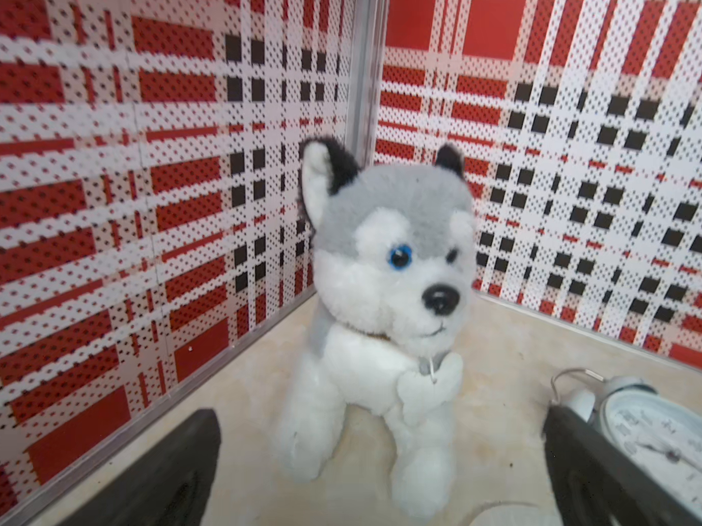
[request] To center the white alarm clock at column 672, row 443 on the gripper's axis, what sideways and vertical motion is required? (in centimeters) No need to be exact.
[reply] right: 23, down: 17
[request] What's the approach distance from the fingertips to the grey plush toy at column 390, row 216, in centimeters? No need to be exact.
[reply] 11
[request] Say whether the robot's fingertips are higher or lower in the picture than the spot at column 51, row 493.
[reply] higher
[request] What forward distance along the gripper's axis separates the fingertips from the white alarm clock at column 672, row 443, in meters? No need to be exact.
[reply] 0.11
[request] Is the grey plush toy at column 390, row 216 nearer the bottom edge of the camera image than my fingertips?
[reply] no
